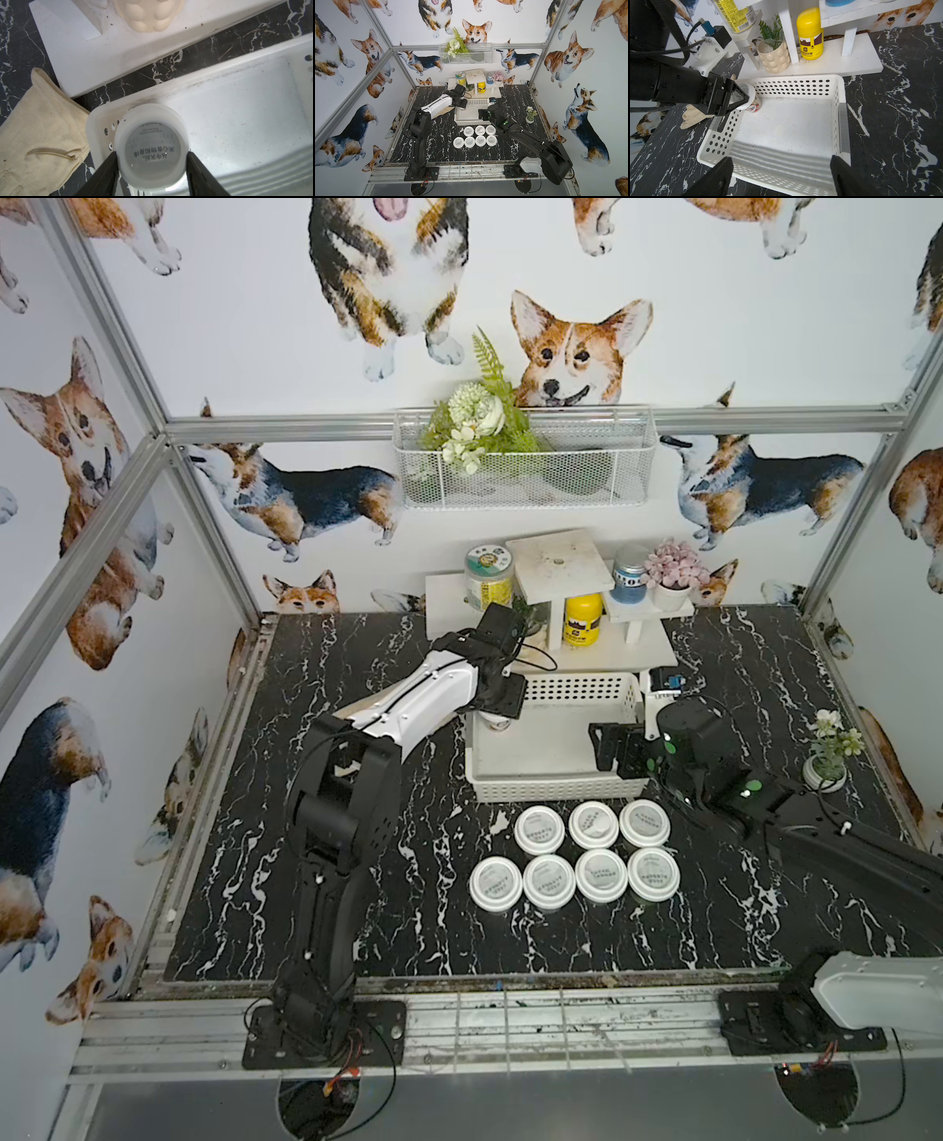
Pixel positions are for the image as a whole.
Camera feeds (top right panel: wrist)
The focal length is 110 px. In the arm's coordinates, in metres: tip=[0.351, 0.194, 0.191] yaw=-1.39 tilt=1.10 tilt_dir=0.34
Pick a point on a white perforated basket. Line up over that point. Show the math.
White perforated basket: at (795, 85)
Where the gripper would land: (806, 173)
Error right in the picture ≈ -0.001 m
Error up in the picture ≈ 0.182 m
Picture right, in the arm's axes = (cos(yaw), sin(yaw)) = (cos(-1.39), sin(-1.39)) = (0.180, -0.984)
Picture up, in the arm's axes = (-sin(yaw), cos(yaw)) = (0.984, 0.180)
Move = error right × picture right + error up × picture up = -0.001 × (0.180, -0.984) + 0.182 × (0.984, 0.180) = (0.179, 0.034) m
New position = tip + move = (0.351, 0.194) + (0.179, 0.034) = (0.530, 0.228) m
Length of the move = √(0.179² + 0.034²) = 0.182 m
Lined up already (within 0.02 m)? 0.182 ≥ 0.02, so no
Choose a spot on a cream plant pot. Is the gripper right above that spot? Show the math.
Cream plant pot: at (773, 59)
Where the gripper would land: (806, 173)
Error right in the picture ≈ -0.058 m
Error up in the picture ≈ 0.274 m
Picture right, in the arm's axes = (cos(yaw), sin(yaw)) = (cos(-1.39), sin(-1.39)) = (0.180, -0.984)
Picture up, in the arm's axes = (-sin(yaw), cos(yaw)) = (0.984, 0.180)
Move = error right × picture right + error up × picture up = -0.058 × (0.180, -0.984) + 0.274 × (0.984, 0.180) = (0.259, 0.106) m
New position = tip + move = (0.351, 0.194) + (0.259, 0.106) = (0.610, 0.300) m
Length of the move = √(0.259² + 0.106²) = 0.280 m
Lined up (within 0.02 m)? 0.280 ≥ 0.02, so no
